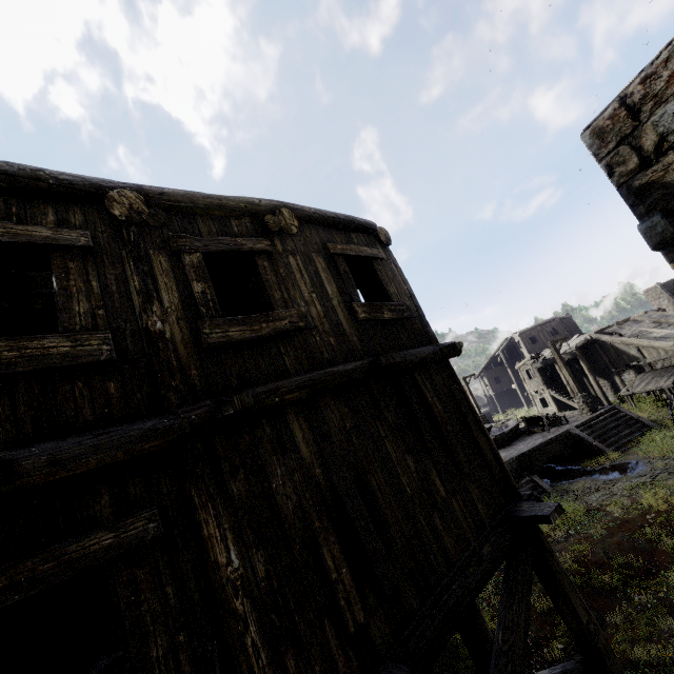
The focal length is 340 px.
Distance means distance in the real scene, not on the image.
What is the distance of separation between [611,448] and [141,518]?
71.3 feet

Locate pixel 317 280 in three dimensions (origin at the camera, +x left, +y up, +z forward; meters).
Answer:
(0.29, 0.85, 5.07)

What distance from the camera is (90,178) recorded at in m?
3.70

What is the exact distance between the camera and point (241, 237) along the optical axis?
182 inches

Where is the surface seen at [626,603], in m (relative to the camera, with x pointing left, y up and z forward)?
(-7.27, -6.72, 8.48)

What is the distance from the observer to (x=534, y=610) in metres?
8.88

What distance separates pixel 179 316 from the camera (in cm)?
359

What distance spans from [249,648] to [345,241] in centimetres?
537

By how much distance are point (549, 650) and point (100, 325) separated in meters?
11.3

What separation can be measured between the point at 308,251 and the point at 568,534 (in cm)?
1322

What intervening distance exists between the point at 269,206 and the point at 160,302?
7.81 feet

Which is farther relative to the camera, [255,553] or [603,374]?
[603,374]

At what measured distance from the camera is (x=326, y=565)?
3.14 meters

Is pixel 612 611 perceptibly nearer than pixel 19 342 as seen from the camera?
No

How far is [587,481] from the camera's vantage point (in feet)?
49.4

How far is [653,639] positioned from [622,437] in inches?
528

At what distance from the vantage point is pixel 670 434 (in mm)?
16422

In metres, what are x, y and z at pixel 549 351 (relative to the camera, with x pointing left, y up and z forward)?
(-18.93, -1.27, 30.06)

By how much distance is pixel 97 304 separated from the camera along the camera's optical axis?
317cm

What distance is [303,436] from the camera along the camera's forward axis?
12.1 ft

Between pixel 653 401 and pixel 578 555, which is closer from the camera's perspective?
pixel 578 555

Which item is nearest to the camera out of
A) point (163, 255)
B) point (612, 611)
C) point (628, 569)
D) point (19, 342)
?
point (19, 342)

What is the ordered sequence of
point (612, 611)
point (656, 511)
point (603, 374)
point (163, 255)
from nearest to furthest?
point (163, 255) < point (612, 611) < point (656, 511) < point (603, 374)
